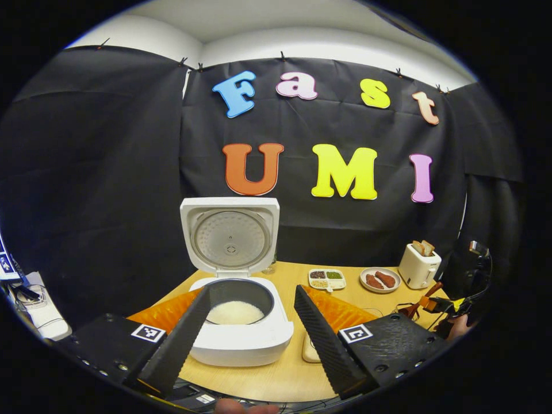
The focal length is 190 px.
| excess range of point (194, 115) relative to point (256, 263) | 35 cm |
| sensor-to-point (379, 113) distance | 71 cm |
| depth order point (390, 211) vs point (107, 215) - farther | point (390, 211) |
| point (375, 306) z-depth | 45 cm |
